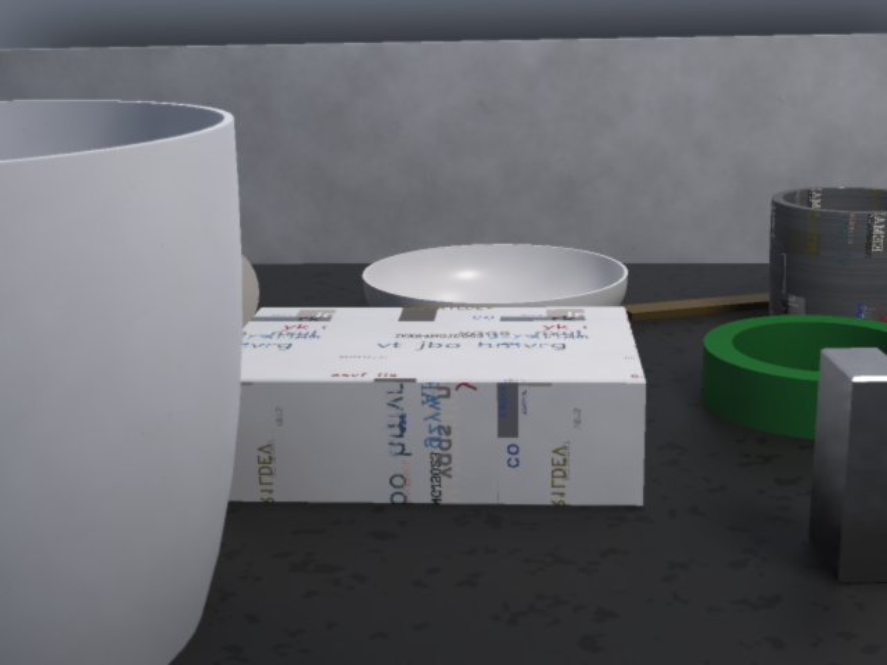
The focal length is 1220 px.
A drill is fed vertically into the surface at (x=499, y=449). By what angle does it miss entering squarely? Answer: about 90 degrees
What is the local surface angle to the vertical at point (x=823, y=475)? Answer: about 0 degrees
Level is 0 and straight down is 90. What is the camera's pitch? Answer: about 16 degrees
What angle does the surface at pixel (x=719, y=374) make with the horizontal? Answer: about 90 degrees
